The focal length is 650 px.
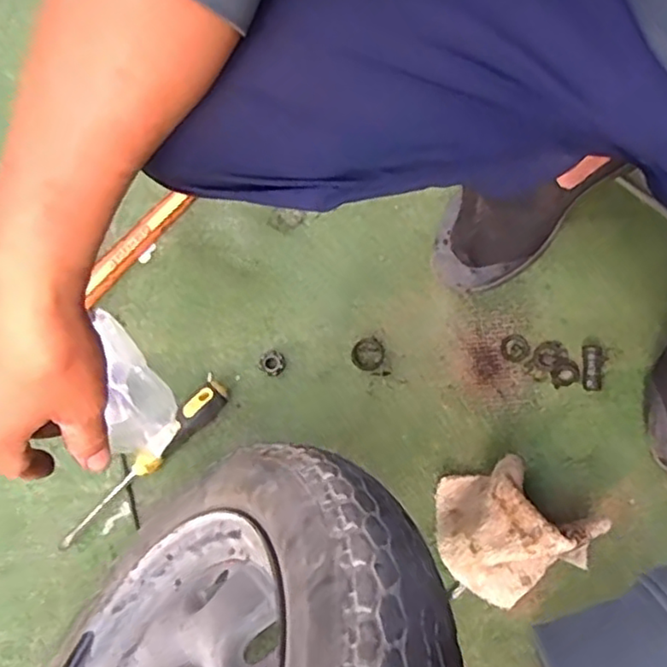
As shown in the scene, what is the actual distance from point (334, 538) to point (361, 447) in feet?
1.020

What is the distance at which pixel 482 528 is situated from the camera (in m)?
0.558

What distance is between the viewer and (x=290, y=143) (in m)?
0.370

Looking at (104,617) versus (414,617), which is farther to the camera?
(104,617)

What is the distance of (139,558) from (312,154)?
347mm

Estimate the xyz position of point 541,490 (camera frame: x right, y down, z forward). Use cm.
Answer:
(20.1, 15.2, 61.1)

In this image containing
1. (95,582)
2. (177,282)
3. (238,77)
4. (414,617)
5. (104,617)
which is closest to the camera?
(414,617)

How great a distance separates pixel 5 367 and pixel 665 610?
0.314m

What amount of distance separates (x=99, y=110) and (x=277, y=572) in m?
0.248

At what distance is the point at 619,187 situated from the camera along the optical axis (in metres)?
0.667

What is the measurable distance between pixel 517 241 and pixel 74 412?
1.444 feet

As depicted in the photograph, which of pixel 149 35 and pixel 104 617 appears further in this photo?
pixel 104 617

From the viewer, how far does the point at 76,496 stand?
634mm

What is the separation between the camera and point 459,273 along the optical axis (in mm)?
645

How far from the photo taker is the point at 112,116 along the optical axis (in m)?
0.301

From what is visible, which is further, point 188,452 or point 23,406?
point 188,452

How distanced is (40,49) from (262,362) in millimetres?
396

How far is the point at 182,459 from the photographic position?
63.7 centimetres

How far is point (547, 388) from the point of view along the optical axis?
64.4cm

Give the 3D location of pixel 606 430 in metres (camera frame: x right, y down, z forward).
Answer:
(0.274, 0.097, 0.632)

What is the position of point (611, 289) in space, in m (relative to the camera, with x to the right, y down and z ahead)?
(0.290, -0.046, 0.661)

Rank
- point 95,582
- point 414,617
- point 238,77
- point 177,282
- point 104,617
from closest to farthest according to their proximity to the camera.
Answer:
point 414,617 → point 238,77 → point 104,617 → point 95,582 → point 177,282

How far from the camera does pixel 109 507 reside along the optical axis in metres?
0.625
